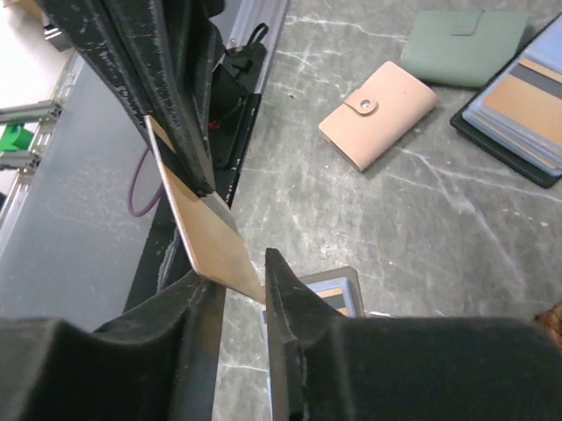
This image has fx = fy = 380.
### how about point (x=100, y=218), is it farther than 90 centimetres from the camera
No.

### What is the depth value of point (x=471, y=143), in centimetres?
37.6 centimetres.

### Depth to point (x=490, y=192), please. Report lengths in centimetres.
35.3 centimetres.

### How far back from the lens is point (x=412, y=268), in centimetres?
36.0 centimetres.

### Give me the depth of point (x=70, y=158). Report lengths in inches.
27.5 inches.

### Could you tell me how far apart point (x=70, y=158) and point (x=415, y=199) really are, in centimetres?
62.6 centimetres.

